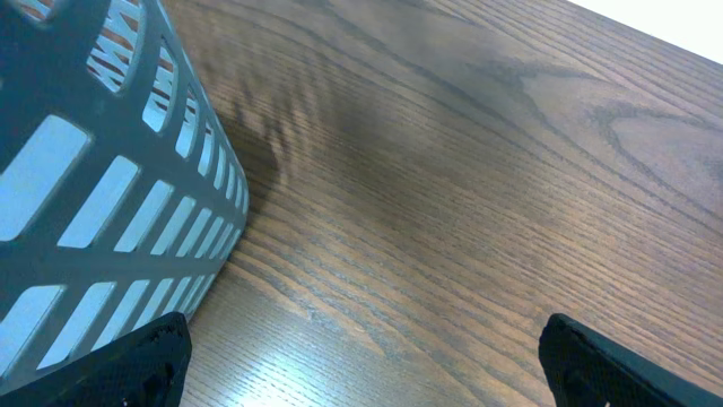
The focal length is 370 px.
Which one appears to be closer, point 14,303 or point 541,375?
point 14,303

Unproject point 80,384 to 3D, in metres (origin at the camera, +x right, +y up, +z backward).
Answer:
(-0.049, -0.031, -0.063)

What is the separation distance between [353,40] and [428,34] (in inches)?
2.66

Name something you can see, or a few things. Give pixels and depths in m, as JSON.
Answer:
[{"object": "grey basket", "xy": [102, 204], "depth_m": 0.092}]

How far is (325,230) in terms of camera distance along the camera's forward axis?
11.18 inches

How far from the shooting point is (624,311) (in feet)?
0.91

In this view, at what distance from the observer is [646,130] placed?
1.019 ft

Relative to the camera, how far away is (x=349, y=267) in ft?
0.91

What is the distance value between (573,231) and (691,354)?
122 millimetres

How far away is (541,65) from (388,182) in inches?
6.91

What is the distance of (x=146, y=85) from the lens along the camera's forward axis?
0.09 m

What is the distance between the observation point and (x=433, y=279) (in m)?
0.28

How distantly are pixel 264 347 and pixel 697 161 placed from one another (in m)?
0.38

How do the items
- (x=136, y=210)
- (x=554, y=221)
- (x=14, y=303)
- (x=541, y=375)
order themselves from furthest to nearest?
(x=554, y=221), (x=541, y=375), (x=136, y=210), (x=14, y=303)

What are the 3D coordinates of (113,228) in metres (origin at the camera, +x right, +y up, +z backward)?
(-0.070, -0.007, -0.101)

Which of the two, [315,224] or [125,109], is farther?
[315,224]

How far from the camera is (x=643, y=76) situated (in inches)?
12.66

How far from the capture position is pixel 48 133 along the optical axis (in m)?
0.07
